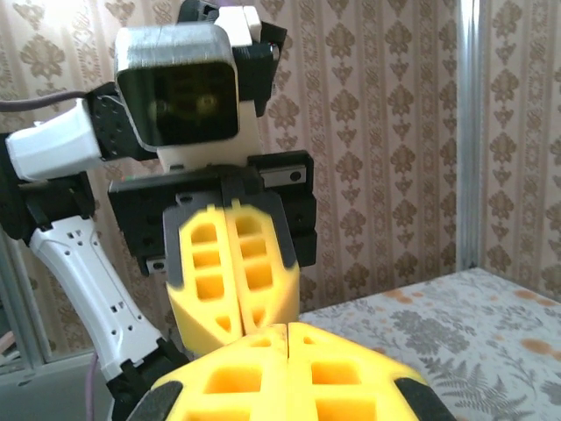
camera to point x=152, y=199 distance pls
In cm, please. That's 16.0 cm.
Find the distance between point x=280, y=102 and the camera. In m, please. 0.717 m.
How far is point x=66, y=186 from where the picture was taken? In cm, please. Approximately 39.4 cm.
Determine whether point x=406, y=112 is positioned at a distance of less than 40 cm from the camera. no
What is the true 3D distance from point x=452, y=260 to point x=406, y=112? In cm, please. About 42.3 cm, straight-line.
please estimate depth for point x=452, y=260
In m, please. Depth: 0.924 m.
